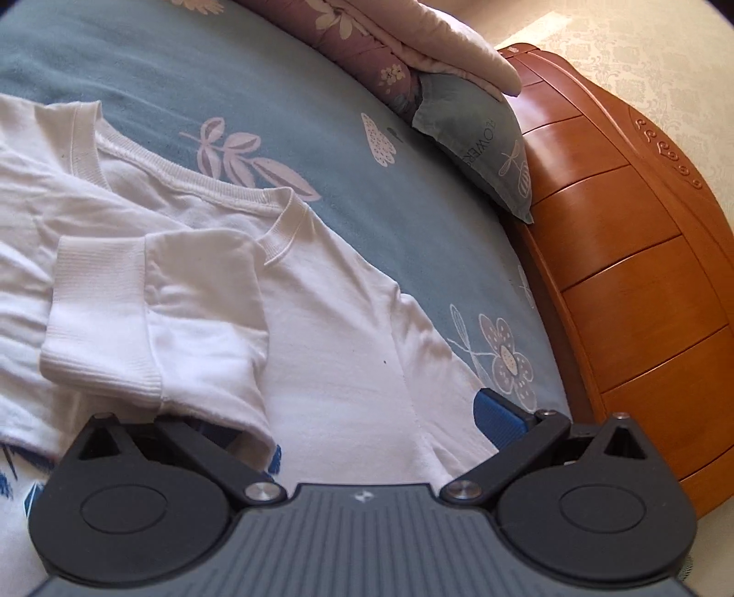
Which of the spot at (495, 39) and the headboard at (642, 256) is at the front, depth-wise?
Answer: the headboard at (642, 256)
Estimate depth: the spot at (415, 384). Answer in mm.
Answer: around 252 mm
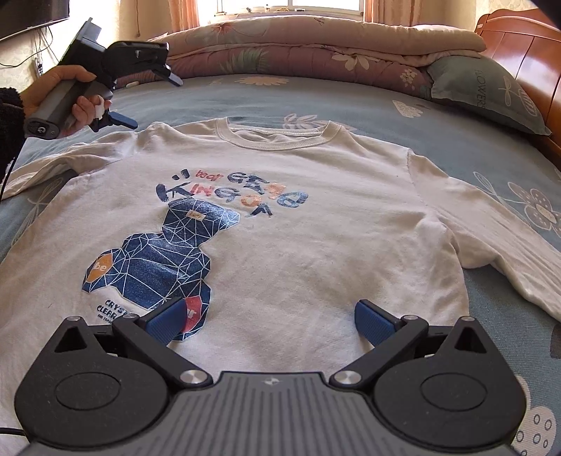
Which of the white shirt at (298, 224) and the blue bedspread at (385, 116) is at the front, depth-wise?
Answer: the white shirt
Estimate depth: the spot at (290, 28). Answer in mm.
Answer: around 629 mm
